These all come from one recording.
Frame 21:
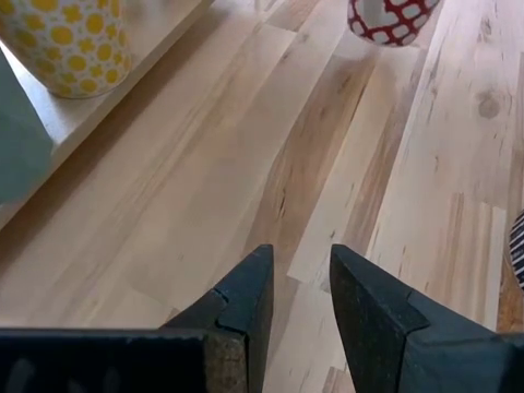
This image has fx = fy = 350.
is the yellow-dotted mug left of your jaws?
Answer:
yes
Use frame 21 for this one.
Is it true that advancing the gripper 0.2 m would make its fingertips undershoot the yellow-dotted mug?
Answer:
no
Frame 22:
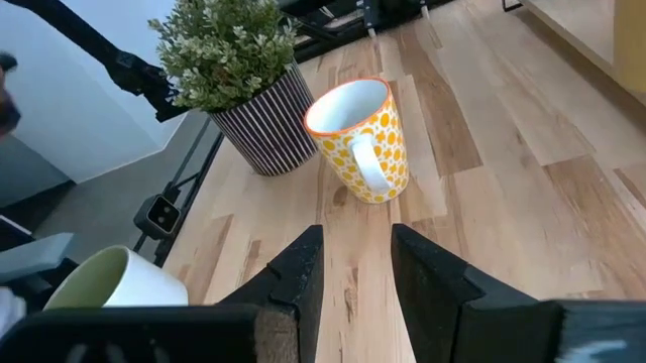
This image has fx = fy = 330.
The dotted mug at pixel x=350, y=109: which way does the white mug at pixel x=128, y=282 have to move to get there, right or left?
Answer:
right
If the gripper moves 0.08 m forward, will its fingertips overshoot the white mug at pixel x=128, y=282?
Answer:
no
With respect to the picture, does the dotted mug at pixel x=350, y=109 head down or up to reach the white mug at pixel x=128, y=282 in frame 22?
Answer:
down
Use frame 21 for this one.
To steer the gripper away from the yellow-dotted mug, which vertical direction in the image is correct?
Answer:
down
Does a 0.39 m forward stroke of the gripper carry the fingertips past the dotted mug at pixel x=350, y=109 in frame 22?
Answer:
yes
